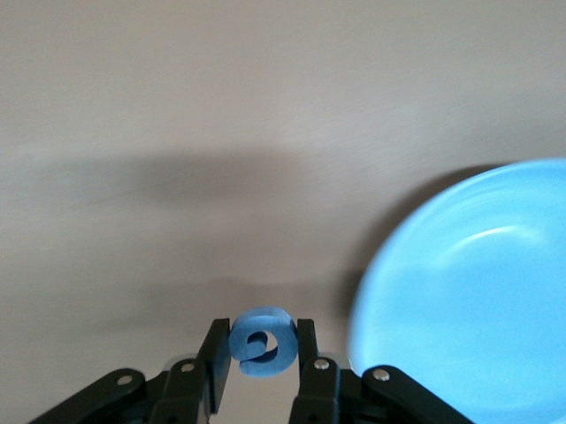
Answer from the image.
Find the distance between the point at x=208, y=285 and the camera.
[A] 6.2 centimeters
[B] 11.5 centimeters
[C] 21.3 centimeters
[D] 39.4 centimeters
C
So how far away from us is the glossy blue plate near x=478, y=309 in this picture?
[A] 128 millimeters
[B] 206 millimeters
B
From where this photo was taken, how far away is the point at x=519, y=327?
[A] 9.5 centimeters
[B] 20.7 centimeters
B
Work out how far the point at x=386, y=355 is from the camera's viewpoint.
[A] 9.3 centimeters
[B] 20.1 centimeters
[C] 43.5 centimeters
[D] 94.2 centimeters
B
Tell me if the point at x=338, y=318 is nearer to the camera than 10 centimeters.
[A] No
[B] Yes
A
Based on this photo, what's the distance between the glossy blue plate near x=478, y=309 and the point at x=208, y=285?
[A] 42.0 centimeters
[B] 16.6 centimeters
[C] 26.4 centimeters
B
